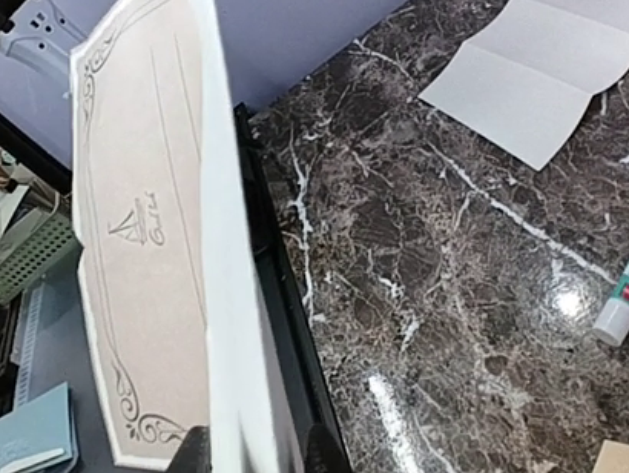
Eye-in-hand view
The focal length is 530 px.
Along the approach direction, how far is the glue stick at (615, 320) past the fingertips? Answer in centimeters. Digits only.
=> 14.2
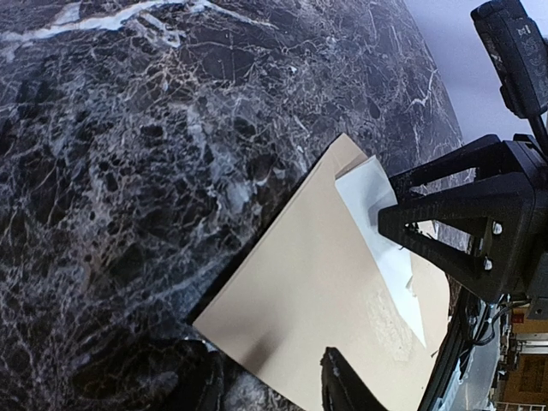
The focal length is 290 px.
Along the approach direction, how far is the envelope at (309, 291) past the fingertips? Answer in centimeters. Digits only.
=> 3.4
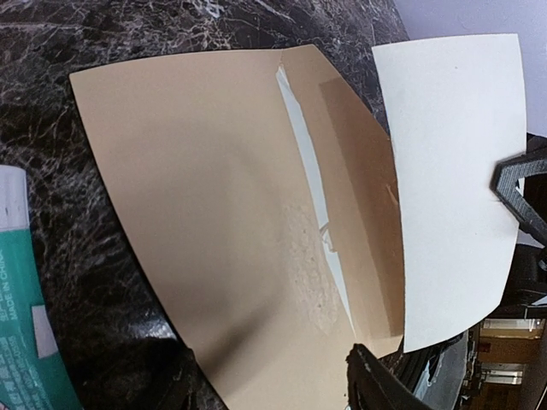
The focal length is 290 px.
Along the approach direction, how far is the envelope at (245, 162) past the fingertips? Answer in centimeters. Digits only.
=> 5.4
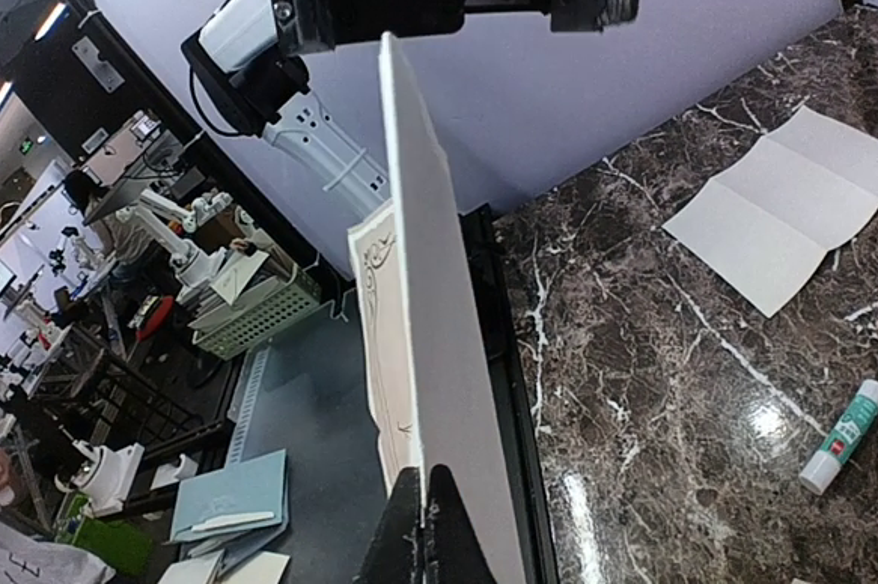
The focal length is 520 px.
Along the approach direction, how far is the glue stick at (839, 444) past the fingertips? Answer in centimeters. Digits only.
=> 10.0
